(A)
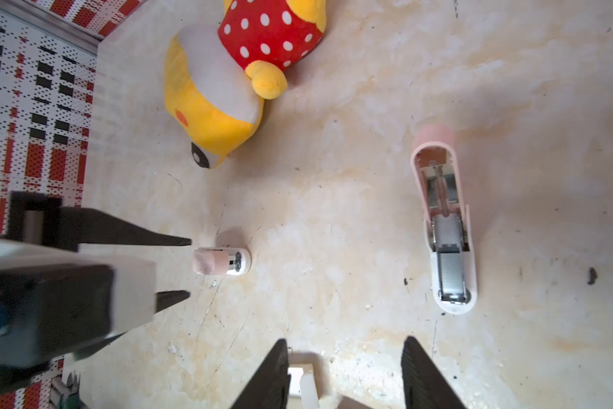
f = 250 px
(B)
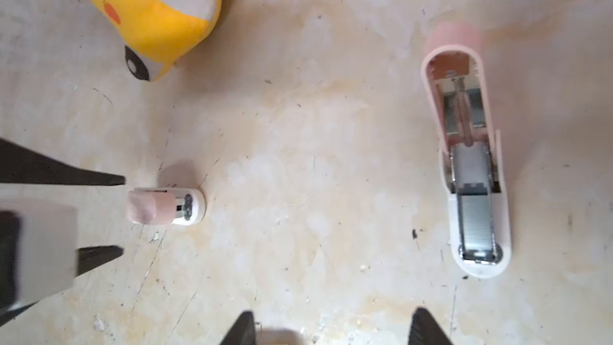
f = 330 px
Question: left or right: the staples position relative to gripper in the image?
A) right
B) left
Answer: A

